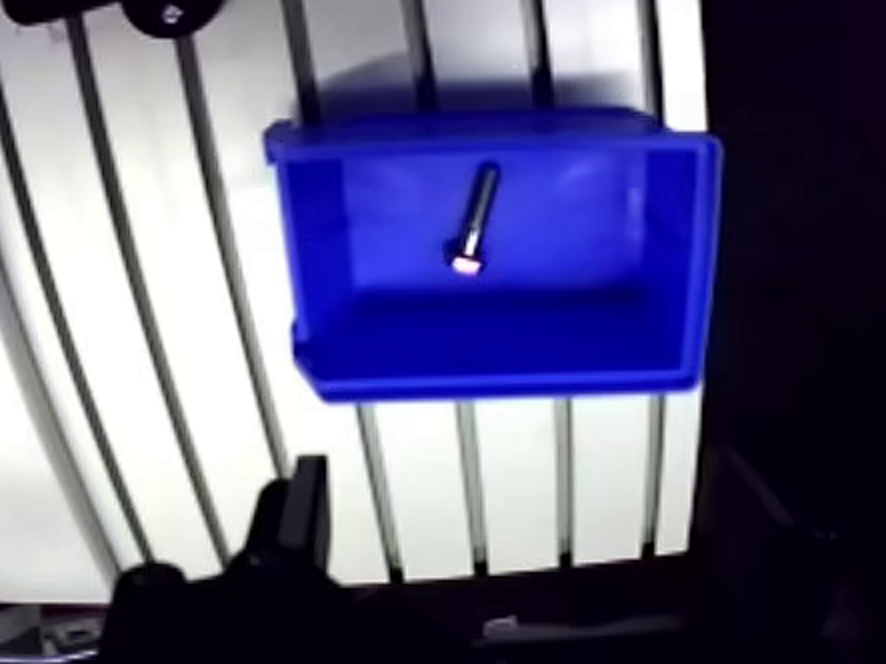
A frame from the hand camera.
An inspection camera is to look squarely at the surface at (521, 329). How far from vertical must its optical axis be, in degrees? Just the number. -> 84
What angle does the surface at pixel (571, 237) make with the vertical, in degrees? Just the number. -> 89
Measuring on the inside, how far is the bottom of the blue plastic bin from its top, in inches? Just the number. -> 2.8
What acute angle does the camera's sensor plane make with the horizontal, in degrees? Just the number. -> 24
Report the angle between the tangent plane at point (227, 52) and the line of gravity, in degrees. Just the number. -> 90
